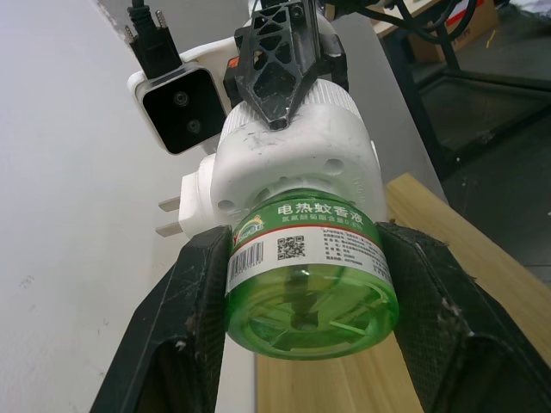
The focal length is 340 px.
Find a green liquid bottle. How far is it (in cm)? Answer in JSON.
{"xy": [305, 283], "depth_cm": 6.9}
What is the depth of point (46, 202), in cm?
25.8
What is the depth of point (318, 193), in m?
0.094
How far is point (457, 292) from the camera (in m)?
0.063
